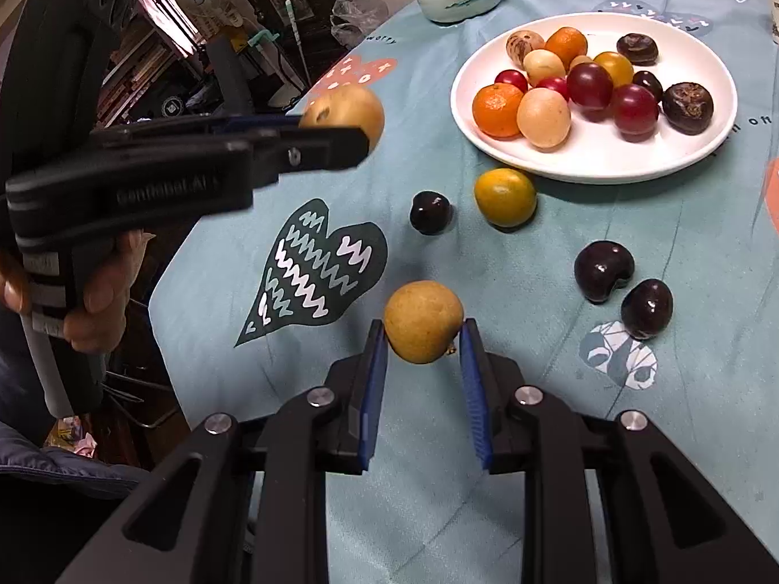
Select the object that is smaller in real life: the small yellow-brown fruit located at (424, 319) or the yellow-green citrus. small yellow-brown fruit
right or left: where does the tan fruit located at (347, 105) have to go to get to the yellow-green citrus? right
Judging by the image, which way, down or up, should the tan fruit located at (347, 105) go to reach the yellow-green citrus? down
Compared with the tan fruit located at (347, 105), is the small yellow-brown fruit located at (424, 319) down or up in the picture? down
